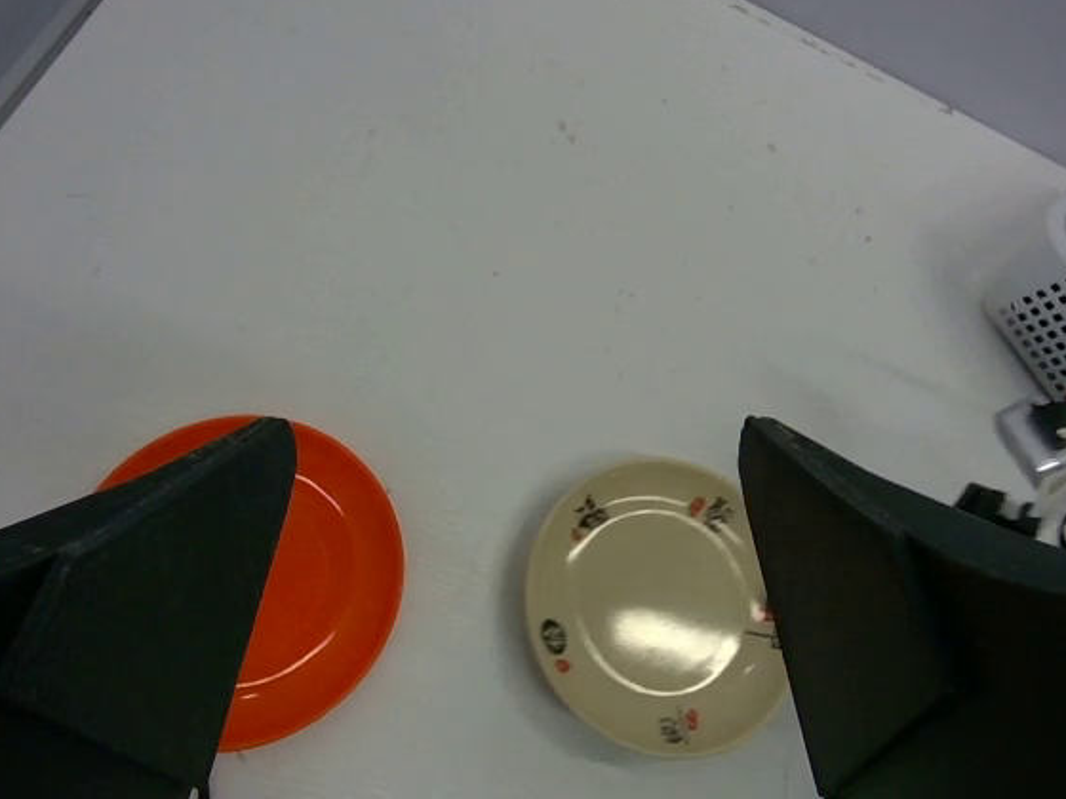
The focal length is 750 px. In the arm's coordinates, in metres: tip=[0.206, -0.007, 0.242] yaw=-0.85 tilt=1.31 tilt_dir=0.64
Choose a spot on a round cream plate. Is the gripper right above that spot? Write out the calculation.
Round cream plate: at (655, 642)
Going straight down, the gripper lands at: (376, 580)
Error right in the picture ≈ 0.155 m
Error up in the picture ≈ -0.026 m
Picture right, in the arm's axes = (cos(yaw), sin(yaw)) = (cos(-0.85), sin(-0.85)) = (0.660, -0.751)
Picture up, in the arm's axes = (-sin(yaw), cos(yaw)) = (0.751, 0.660)
Move = error right · picture right + error up · picture up = 0.155 · (0.660, -0.751) + (-0.026) · (0.751, 0.660) = (0.083, -0.134) m
Target = tip + move = (0.206, -0.007) + (0.083, -0.134) = (0.289, -0.141) m
Length of the move = √(0.083² + (-0.134)²) = 0.158 m
Lined up (within 0.02 m)? 0.158 ≥ 0.02, so no
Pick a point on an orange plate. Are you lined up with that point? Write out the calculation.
Orange plate: at (330, 607)
Going straight down, the gripper lands at: (376, 580)
Error right in the picture ≈ -0.021 m
Error up in the picture ≈ -0.013 m
Picture right, in the arm's axes = (cos(yaw), sin(yaw)) = (cos(-0.85), sin(-0.85)) = (0.660, -0.751)
Picture up, in the arm's axes = (-sin(yaw), cos(yaw)) = (0.751, 0.660)
Move = error right · picture right + error up · picture up = -0.021 · (0.660, -0.751) + (-0.013) · (0.751, 0.660) = (-0.024, 0.007) m
Target = tip + move = (0.206, -0.007) + (-0.024, 0.007) = (0.182, 0.000) m
Length of the move = √((-0.024)² + 0.007²) = 0.025 m
Lined up (within 0.02 m)? 0.025 ≥ 0.02, so no
